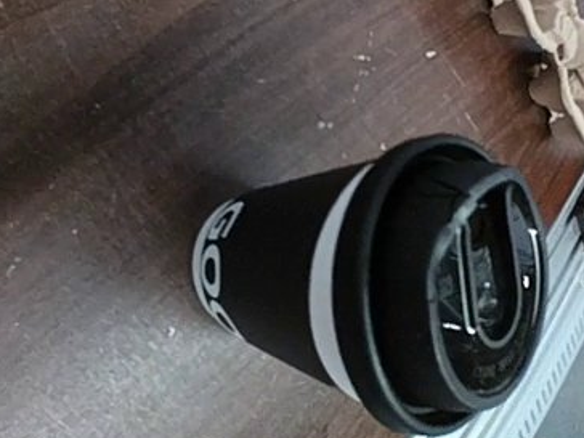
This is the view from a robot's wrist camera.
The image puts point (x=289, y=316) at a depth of 15.3 centimetres.
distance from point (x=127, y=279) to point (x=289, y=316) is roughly 8.2 centimetres
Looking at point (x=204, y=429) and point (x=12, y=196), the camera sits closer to point (x=12, y=196).
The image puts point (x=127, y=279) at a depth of 20.4 centimetres.
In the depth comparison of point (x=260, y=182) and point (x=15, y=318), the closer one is point (x=15, y=318).
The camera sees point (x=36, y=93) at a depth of 18.2 centimetres.
